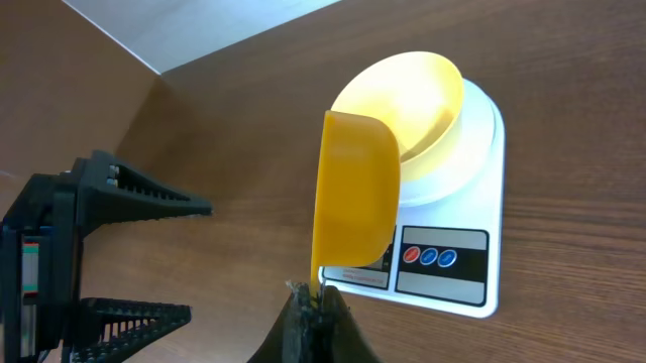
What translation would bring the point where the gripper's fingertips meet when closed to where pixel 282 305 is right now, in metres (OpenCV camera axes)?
(-0.039, 0.093, 0.242)

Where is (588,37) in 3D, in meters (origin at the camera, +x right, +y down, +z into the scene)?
(0.246, -0.131, 0.297)

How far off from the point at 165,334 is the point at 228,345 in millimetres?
135

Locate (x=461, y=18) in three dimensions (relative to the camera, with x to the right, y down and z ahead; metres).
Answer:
(0.172, -0.198, 0.396)

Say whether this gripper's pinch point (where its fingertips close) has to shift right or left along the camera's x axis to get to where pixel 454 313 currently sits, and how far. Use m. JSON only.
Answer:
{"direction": "right", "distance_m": 0.103}

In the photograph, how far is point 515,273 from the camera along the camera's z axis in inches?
9.47

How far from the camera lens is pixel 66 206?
163mm

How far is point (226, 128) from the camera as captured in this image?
0.574 metres

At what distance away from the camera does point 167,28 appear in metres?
0.762

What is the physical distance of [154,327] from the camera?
231mm

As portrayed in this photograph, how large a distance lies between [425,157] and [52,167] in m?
0.849

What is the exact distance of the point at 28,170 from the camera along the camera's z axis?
706 mm

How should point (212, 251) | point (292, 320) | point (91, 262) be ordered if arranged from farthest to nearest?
point (91, 262), point (212, 251), point (292, 320)

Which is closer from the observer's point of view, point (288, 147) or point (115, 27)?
point (288, 147)

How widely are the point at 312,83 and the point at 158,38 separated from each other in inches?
20.89

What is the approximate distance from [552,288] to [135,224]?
61.2 centimetres

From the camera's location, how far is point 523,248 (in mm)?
245

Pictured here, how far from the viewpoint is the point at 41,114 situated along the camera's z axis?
72.9cm

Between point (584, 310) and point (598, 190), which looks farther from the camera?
point (598, 190)

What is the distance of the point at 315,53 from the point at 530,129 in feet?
1.169

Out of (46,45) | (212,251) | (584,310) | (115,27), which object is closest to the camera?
(584,310)

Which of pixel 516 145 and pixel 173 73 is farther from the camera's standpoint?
pixel 173 73

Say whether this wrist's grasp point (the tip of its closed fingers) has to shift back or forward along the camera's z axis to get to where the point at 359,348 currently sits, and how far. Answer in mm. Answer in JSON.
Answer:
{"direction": "back", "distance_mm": 35}

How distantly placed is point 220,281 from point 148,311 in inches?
6.29

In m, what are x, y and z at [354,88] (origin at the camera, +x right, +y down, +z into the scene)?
(0.033, -0.088, 0.311)

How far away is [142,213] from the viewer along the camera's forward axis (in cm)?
18.6

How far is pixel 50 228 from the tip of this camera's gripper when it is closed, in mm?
154
